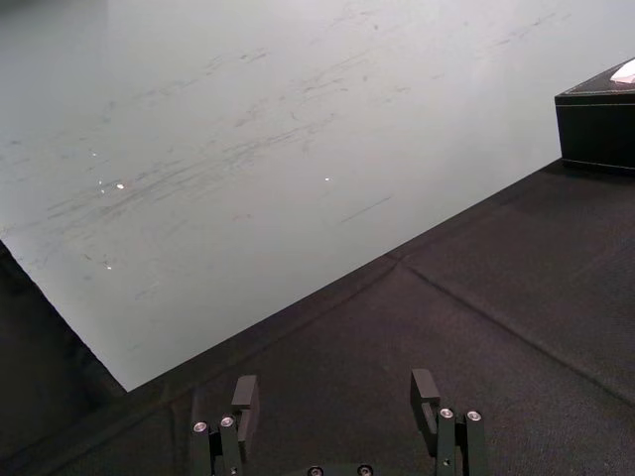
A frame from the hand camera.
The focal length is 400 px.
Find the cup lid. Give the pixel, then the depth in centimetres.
I don't see any cup lid in this image.
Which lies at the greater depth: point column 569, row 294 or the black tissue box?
Comparing how far point column 569, row 294 and the black tissue box are from the camera, the farther is the black tissue box.
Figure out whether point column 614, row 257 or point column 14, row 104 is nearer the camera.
Of point column 14, row 104 and point column 614, row 257, the one in front from the camera's view is point column 614, row 257.
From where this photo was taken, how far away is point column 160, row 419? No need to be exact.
From where the picture was taken, point column 160, row 419 is about 47 cm away.
